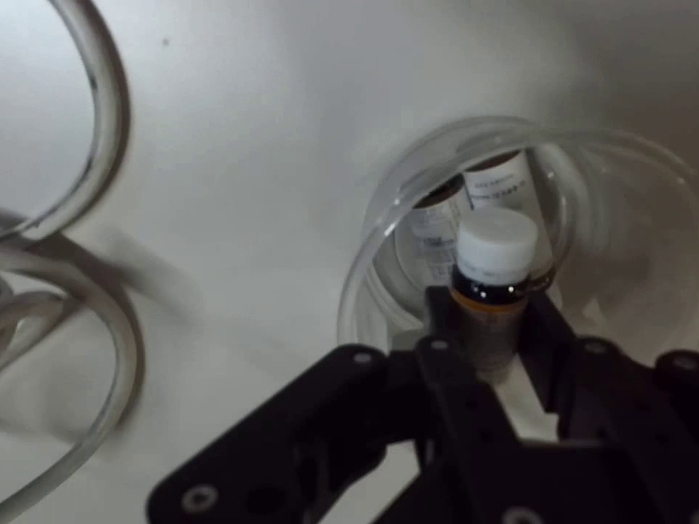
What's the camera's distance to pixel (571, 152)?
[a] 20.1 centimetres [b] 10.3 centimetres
[a]
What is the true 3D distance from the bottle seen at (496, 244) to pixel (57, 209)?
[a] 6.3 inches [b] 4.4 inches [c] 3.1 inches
[a]
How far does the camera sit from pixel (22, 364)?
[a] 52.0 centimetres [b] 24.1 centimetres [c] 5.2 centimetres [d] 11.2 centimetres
[b]
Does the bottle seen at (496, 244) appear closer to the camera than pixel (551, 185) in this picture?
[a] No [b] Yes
[b]
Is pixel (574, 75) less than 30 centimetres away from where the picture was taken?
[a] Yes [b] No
[a]
